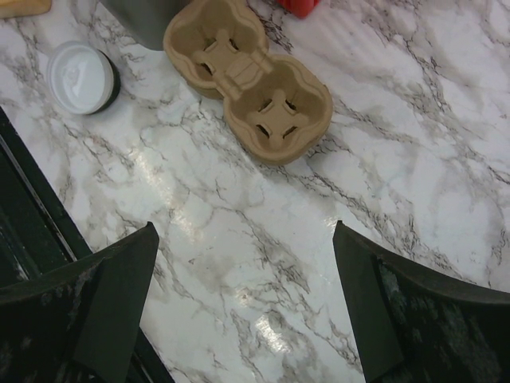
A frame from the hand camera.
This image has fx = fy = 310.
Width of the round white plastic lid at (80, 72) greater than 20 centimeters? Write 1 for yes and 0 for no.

0

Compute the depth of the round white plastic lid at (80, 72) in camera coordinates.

Close to 41.9 centimeters.

